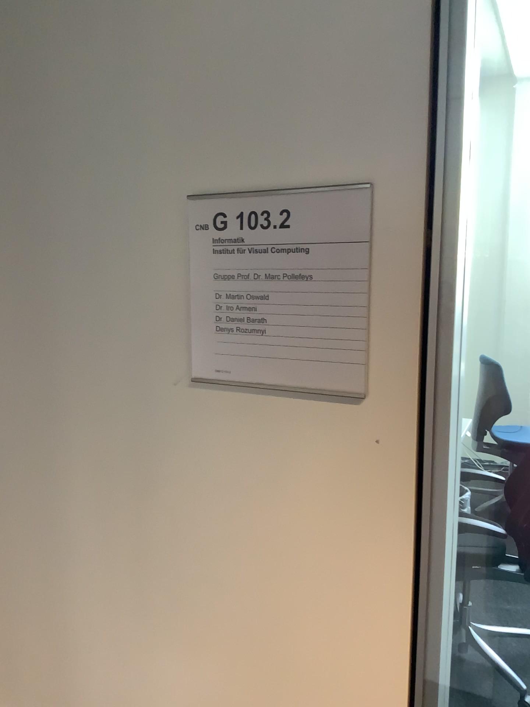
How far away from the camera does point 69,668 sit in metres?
0.86

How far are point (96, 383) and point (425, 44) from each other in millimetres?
542

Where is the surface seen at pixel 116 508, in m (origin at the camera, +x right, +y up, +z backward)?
(-0.20, -0.21, -0.78)

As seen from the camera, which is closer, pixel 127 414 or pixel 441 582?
pixel 441 582

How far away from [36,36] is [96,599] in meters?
0.75

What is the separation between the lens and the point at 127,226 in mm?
715

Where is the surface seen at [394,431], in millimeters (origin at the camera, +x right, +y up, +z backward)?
(134, -87, -606)

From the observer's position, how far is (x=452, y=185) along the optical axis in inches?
22.4

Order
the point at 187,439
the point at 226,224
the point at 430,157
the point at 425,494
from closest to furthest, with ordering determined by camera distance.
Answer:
the point at 430,157, the point at 425,494, the point at 226,224, the point at 187,439

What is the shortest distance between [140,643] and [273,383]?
16.5 inches

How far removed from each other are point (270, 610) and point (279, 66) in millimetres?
603

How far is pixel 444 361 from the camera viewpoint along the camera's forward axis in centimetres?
58

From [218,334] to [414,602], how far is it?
36cm

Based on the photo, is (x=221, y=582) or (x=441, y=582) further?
(x=221, y=582)

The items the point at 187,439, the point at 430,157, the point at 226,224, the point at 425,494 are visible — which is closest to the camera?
the point at 430,157

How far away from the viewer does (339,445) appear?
63 centimetres

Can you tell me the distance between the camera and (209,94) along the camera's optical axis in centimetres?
64

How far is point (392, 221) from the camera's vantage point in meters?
0.58

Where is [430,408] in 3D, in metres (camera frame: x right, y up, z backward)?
(0.17, -0.06, -0.59)

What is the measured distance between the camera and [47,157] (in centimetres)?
76

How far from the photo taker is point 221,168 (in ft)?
2.13

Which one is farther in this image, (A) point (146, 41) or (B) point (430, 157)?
(A) point (146, 41)

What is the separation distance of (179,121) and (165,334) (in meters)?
0.24
